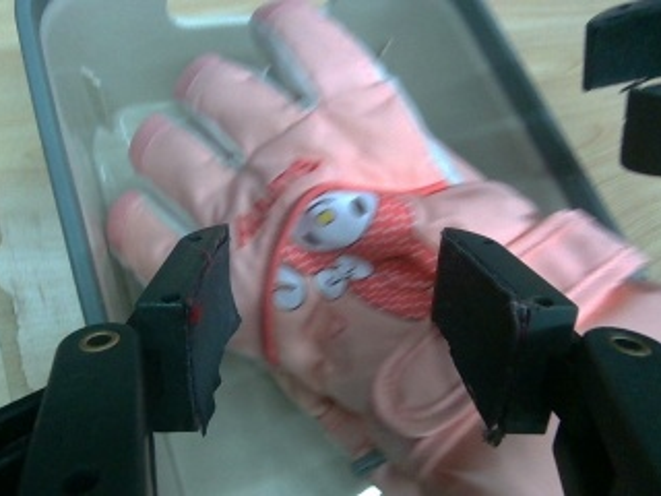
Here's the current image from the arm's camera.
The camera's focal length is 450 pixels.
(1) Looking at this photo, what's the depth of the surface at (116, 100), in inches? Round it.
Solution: about 9in
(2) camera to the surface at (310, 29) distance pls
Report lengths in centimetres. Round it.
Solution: about 15cm
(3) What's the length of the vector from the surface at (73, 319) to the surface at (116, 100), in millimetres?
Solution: about 110mm
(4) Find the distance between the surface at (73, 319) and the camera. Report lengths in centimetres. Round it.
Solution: about 19cm
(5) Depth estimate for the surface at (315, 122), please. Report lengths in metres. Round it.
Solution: about 0.13m
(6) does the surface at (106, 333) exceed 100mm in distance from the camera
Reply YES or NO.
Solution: NO
